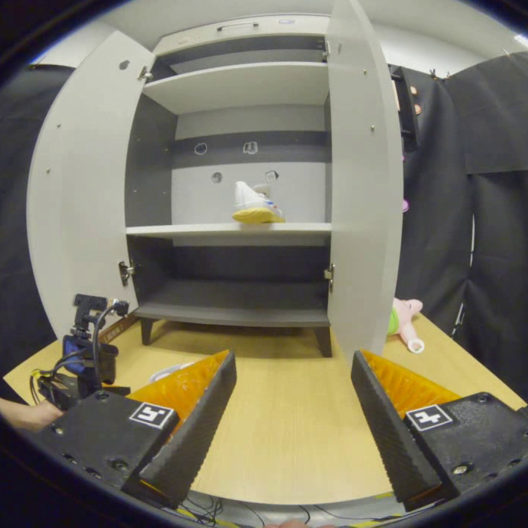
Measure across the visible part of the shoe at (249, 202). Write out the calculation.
True size: about 7.3 cm
Edge pixels: (234, 201), (275, 206)
Size in pixels = sqrt((275 - 234)^2 + (206 - 201)^2) = 41 px
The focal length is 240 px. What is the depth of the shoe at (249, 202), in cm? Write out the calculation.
Distance from the camera = focal length * true size / size in pixels = 240 * 7.3 / 41 = 42.7 cm
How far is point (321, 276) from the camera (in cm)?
76.0
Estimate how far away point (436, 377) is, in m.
0.43
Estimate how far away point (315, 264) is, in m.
0.75
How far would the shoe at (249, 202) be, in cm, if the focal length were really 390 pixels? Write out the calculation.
Distance from the camera = focal length * true size / size in pixels = 390 * 7.3 / 41 = 69.4 cm
